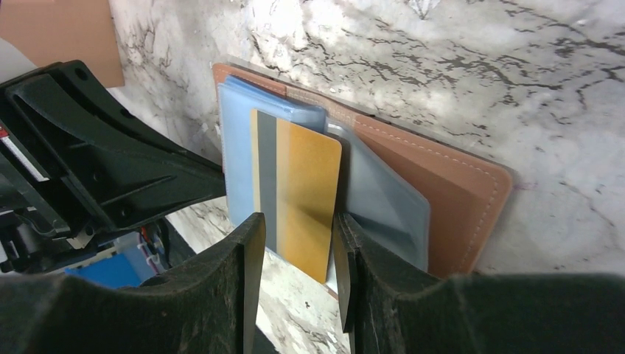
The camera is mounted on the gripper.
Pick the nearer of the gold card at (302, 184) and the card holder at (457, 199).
The card holder
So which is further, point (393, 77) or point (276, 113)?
Point (276, 113)
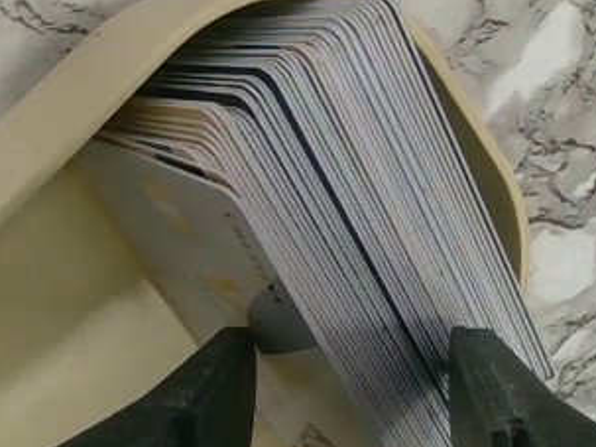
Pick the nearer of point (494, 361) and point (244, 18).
Point (494, 361)
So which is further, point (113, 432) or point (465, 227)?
Point (465, 227)
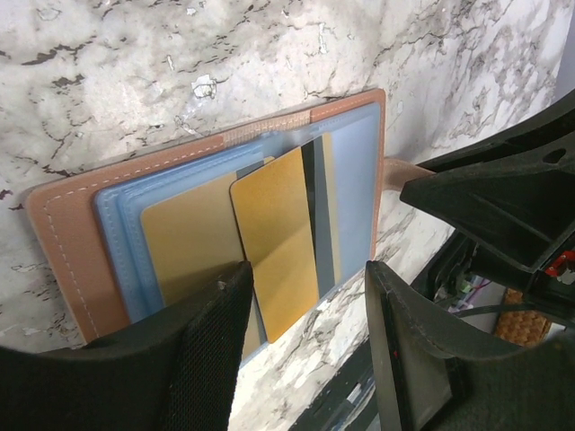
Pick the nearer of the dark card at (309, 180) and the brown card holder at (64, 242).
The brown card holder
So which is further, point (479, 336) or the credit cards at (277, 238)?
The credit cards at (277, 238)
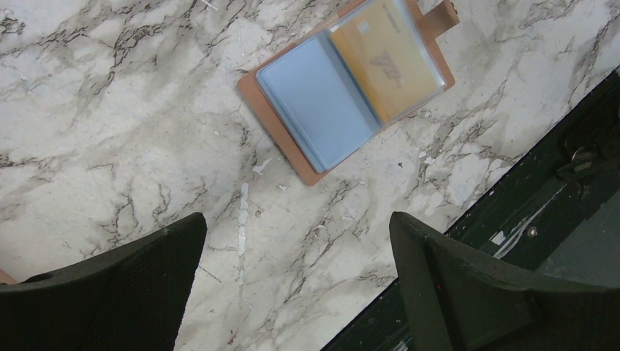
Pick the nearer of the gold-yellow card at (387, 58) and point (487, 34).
The gold-yellow card at (387, 58)
